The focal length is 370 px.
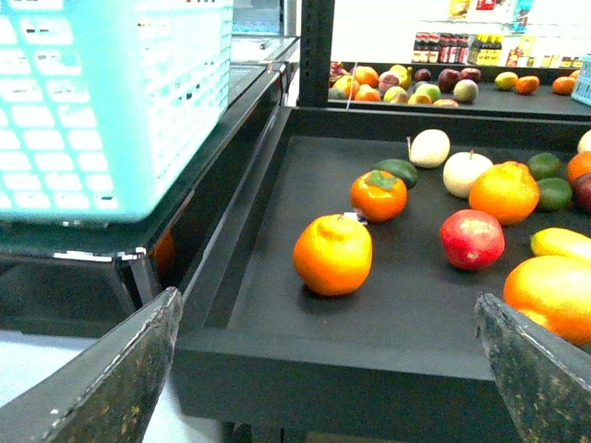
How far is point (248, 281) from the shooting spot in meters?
0.48

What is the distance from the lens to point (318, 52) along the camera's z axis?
91.2 cm

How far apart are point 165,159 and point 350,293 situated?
0.950 ft

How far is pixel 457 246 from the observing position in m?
0.49

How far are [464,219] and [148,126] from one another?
429mm

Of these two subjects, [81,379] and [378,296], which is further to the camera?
[378,296]

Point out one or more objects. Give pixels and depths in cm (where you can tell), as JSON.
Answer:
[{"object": "yellow fruit", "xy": [563, 243]}, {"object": "orange", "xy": [332, 254], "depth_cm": 42.8}, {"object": "turquoise basket", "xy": [111, 91]}]

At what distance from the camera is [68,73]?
0.19 meters

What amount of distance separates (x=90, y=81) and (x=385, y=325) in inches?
14.42

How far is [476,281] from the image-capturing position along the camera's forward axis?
488mm

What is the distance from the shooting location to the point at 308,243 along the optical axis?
0.44 meters

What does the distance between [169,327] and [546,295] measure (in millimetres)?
400

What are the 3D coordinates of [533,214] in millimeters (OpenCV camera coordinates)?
(426, -18, 652)

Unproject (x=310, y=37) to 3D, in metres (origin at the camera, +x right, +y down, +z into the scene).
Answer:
(0.039, -0.459, 0.897)

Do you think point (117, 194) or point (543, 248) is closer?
point (117, 194)

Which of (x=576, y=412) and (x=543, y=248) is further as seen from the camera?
(x=543, y=248)

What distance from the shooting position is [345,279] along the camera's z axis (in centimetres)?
43.1

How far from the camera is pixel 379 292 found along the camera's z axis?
0.47m
